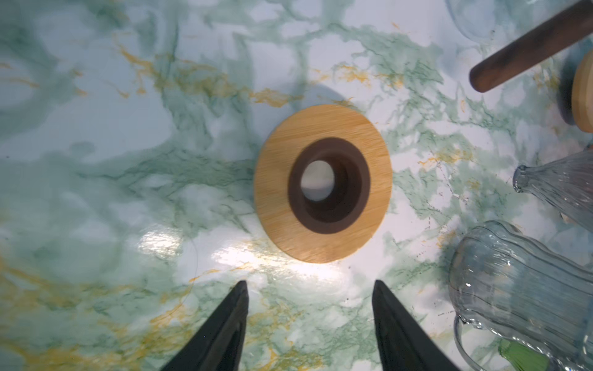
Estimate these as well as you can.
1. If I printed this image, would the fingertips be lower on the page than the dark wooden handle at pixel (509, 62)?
Yes.
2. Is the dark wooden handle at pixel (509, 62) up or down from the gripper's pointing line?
Go up.
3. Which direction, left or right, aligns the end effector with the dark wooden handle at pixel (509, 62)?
I'd say right.
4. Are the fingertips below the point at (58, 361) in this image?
No.
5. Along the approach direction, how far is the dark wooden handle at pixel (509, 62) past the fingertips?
That'd be 102 millimeters.
